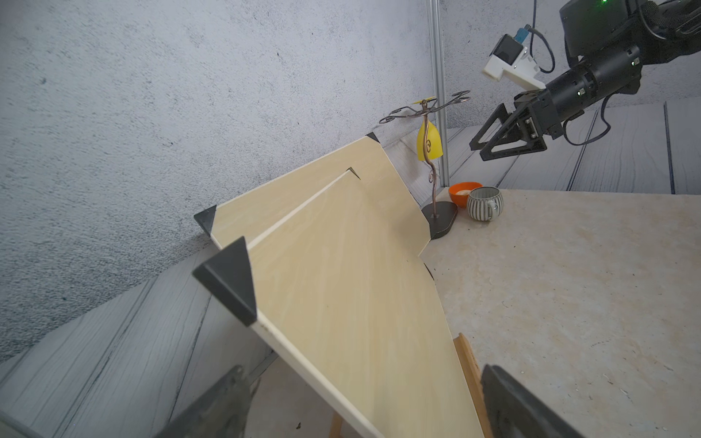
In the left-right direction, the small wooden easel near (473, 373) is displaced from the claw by 15.5 centimeters to the right.
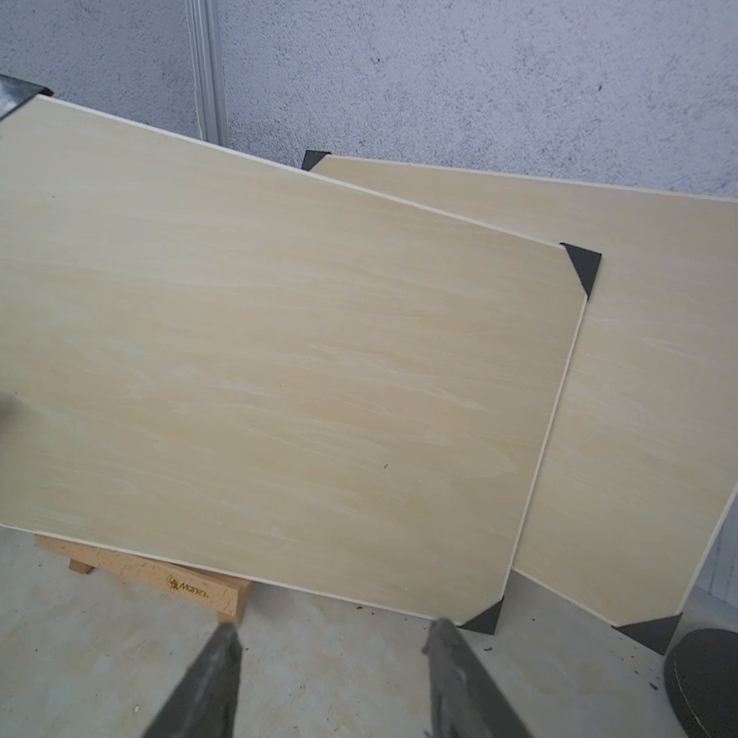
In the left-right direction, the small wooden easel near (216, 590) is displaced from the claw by 9.7 centimeters to the left.
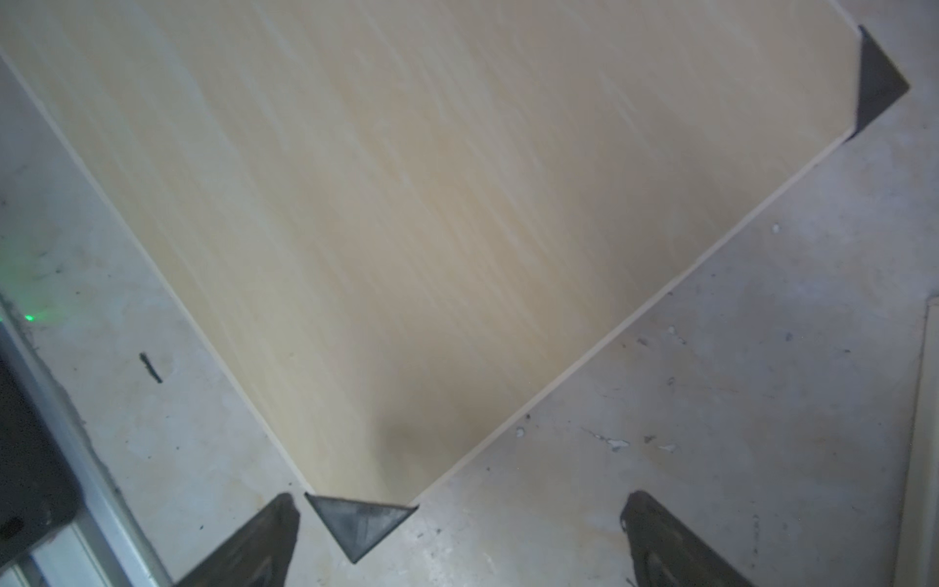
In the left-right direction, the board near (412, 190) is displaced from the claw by 2.4 centimeters to the left.
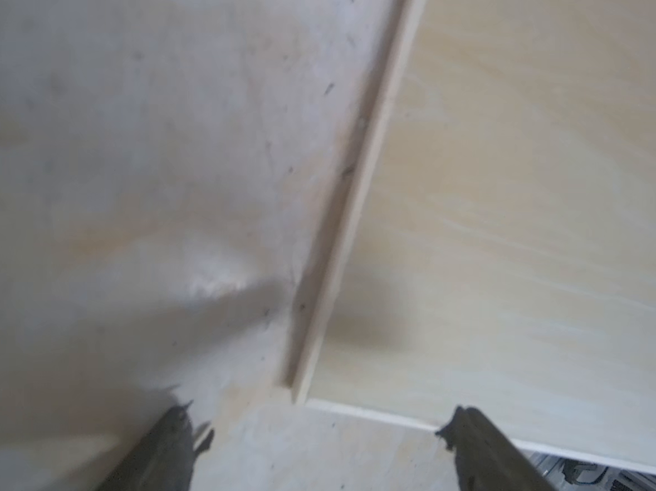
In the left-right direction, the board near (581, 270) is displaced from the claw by 9.3 centimeters to the right.
